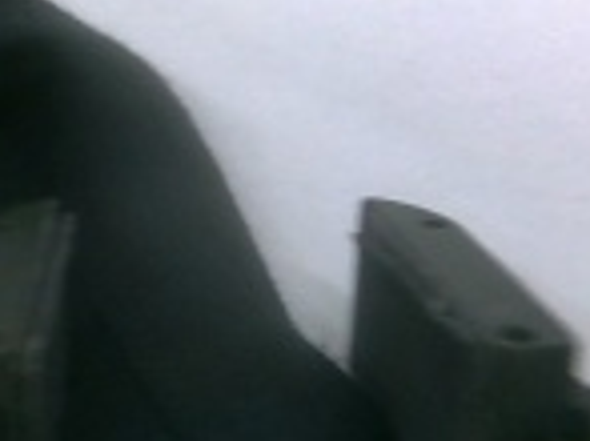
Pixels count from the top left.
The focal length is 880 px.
distance from camera to the spot at (178, 390)?
Answer:
Roughly 9.9 cm.
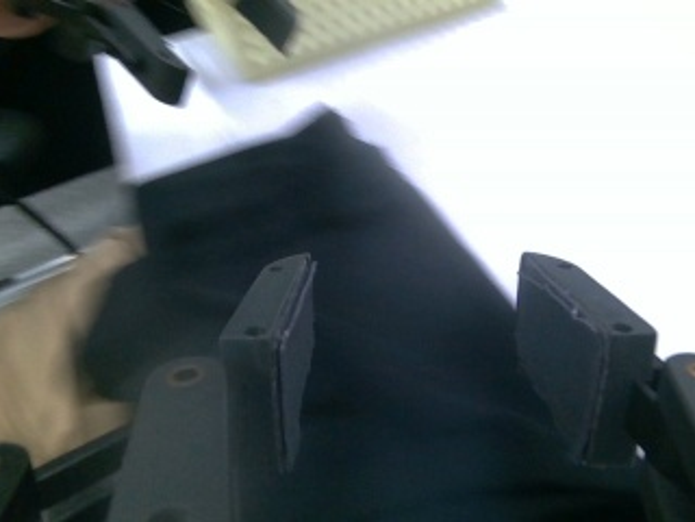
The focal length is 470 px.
distance from camera to the spot at (526, 107)?
Answer:
Roughly 32.4 cm.
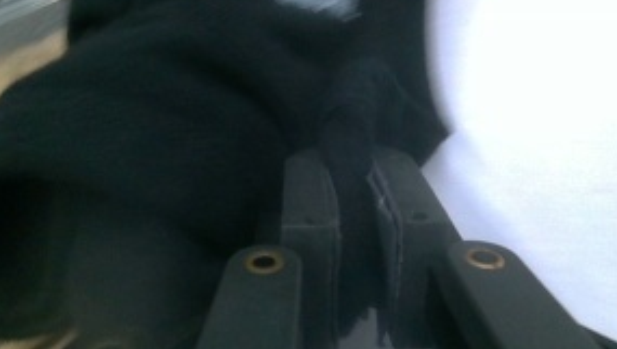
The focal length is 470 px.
distance from camera to the spot at (319, 280)?
Answer:
Roughly 7.5 cm.
